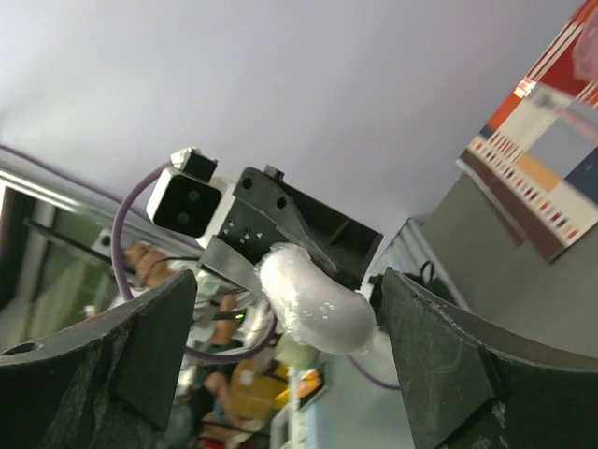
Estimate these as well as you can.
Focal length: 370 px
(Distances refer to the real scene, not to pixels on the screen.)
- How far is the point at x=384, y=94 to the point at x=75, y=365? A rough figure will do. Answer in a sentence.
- The distance of the point at x=384, y=94 from the point at x=75, y=365 is about 70 centimeters.
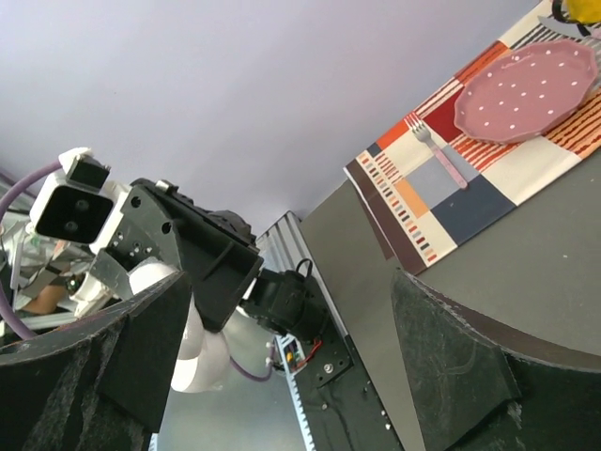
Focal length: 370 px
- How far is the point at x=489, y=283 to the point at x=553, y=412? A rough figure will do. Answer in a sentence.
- The distance of the point at x=489, y=283 from the point at x=553, y=412 is about 46 centimeters.
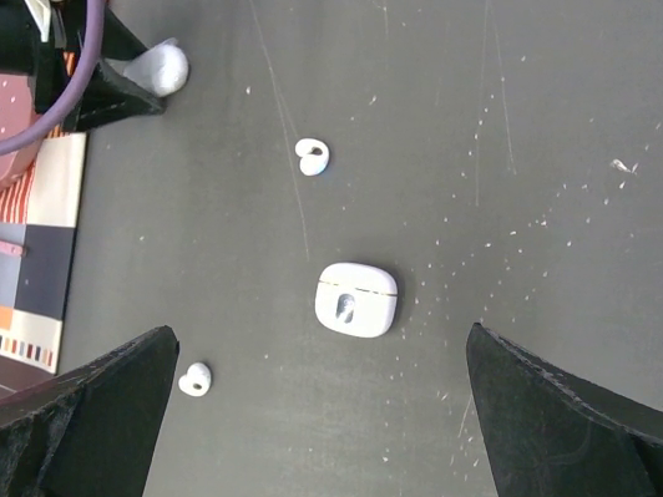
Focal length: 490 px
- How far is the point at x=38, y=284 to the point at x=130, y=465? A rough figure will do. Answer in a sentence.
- The distance of the point at x=38, y=284 from the point at x=130, y=465 is about 46 centimeters.
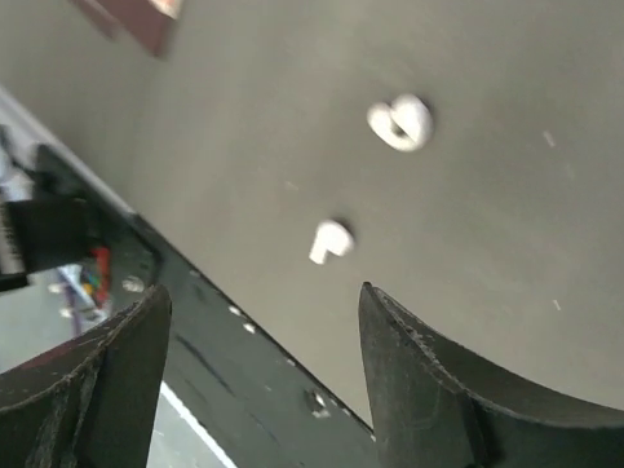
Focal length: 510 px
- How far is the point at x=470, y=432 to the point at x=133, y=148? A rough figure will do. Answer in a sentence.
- The distance of the point at x=470, y=432 from the point at x=133, y=148 is about 37 centimeters.
